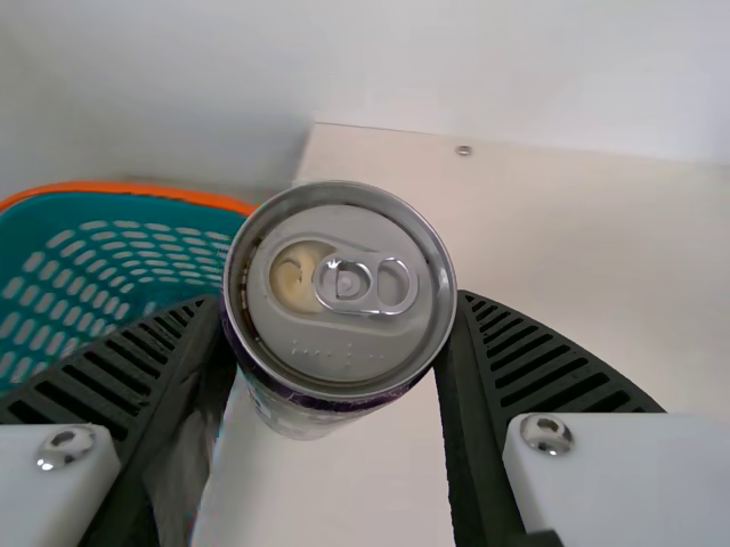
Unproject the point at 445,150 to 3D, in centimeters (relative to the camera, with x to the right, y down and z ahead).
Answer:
(8.5, -12.2, 47.1)

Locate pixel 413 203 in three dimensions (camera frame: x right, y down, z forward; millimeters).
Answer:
(48, -63, 445)

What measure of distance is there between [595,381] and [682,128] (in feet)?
1.452

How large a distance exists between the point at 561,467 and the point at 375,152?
43.9 centimetres

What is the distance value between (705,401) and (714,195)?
207 mm

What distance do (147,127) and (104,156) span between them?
108mm

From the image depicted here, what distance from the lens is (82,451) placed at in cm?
6.6

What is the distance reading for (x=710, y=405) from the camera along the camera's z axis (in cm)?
34.7

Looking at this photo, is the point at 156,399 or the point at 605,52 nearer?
the point at 156,399

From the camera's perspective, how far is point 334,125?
0.495 meters

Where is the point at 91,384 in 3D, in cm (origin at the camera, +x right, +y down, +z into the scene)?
(-5.4, 2.3, 8.7)

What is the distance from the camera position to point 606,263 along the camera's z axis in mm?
406

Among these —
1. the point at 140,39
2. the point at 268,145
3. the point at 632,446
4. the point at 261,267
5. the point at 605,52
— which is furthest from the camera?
the point at 268,145

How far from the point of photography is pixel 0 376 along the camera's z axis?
410 mm

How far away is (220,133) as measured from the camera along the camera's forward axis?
54.0 cm

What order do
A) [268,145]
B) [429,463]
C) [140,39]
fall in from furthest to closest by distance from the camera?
[268,145], [140,39], [429,463]

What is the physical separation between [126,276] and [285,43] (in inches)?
12.94

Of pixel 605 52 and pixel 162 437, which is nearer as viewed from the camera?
pixel 162 437

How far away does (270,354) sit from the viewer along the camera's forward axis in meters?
0.101

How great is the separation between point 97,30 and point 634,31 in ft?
1.612

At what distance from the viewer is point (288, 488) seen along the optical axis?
1.112 feet

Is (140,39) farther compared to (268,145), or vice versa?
(268,145)

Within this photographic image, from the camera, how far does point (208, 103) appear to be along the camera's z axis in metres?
0.500
